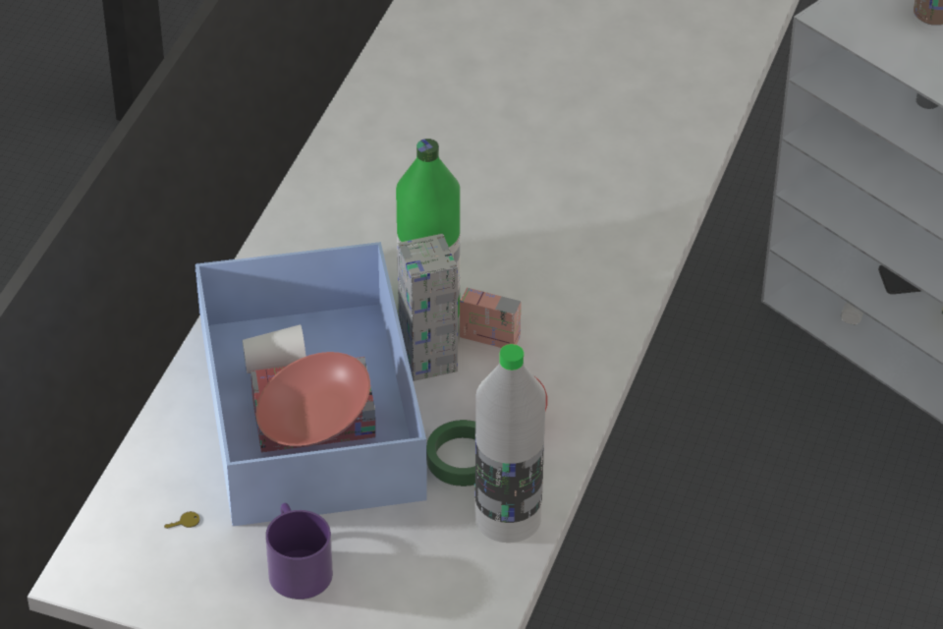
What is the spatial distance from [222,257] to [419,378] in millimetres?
775

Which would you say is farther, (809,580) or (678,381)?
(678,381)

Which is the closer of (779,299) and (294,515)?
(294,515)

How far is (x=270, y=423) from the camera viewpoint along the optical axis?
3.509 metres

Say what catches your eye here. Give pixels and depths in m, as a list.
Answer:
- mug [299,553]: 3.439 m
- box [428,306]: 3.572 m

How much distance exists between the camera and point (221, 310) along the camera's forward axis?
3.722m

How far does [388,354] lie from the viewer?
369.9cm

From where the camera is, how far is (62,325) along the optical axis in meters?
3.761

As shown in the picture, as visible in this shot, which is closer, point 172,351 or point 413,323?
point 413,323

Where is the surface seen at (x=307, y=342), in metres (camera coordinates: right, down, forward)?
(-0.230, 0.039, 3.715)

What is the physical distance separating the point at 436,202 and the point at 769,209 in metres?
1.778

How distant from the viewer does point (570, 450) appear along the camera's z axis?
357.6cm

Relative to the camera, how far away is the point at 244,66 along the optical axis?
4216 mm

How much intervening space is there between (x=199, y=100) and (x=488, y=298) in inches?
26.04

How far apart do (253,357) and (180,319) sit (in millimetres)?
646

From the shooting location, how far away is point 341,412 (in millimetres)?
3502

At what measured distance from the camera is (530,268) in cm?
382.8

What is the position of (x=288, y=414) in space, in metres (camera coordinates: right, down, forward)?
(-0.245, 0.133, 3.529)
